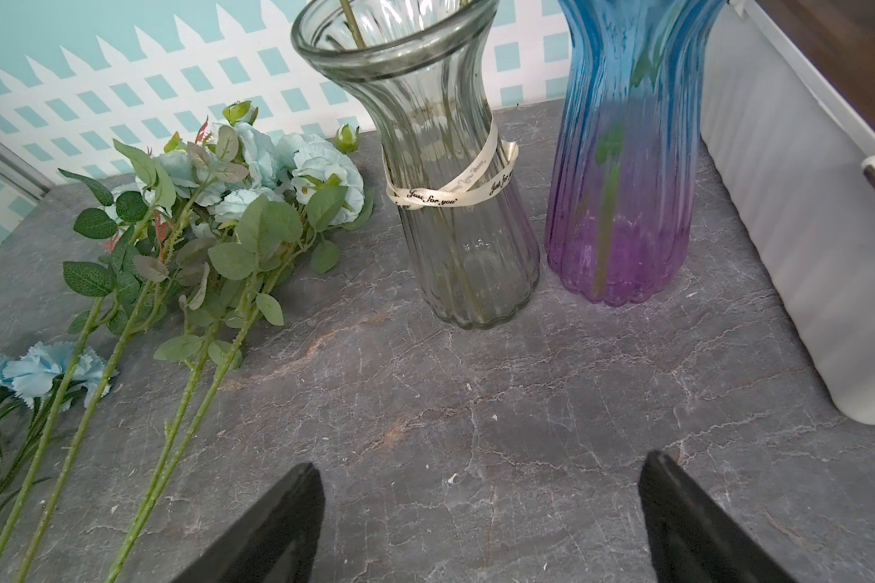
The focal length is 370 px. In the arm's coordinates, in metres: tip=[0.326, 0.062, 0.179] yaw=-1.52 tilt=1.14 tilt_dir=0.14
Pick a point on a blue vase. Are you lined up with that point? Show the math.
Blue vase: at (640, 5)
Going straight down, the gripper lands at: (533, 554)
Error right in the image ~ 0.074 m
Error up in the image ~ 0.150 m
Image right, in the arm's axes = (cos(yaw), sin(yaw)) = (cos(-1.52), sin(-1.52)) = (0.051, -0.999)
Image up, in the arm's axes = (-sin(yaw), cos(yaw)) = (0.999, 0.051)
Move = error right * image right + error up * image up = 0.074 * (0.051, -0.999) + 0.150 * (0.999, 0.051) = (0.154, -0.066) m
New position = tip + move = (0.326, 0.062) + (0.154, -0.066) = (0.480, -0.004) m
Length of the move = sqrt(0.154**2 + (-0.066)**2) = 0.168 m
Lined up (within 0.02 m)? 0.168 >= 0.02, so no
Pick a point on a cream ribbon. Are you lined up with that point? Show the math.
Cream ribbon: at (451, 196)
Going straight down, the gripper lands at: (533, 554)
Error right in the image ~ -0.021 m
Error up in the image ~ 0.148 m
Image right, in the arm's axes = (cos(yaw), sin(yaw)) = (cos(-1.52), sin(-1.52)) = (0.051, -0.999)
Image up, in the arm's axes = (-sin(yaw), cos(yaw)) = (0.999, 0.051)
Move = error right * image right + error up * image up = -0.021 * (0.051, -0.999) + 0.148 * (0.999, 0.051) = (0.147, 0.029) m
New position = tip + move = (0.326, 0.062) + (0.147, 0.029) = (0.473, 0.091) m
Length of the move = sqrt(0.147**2 + 0.029**2) = 0.150 m
Lined up (within 0.02 m)? 0.150 >= 0.02, so no
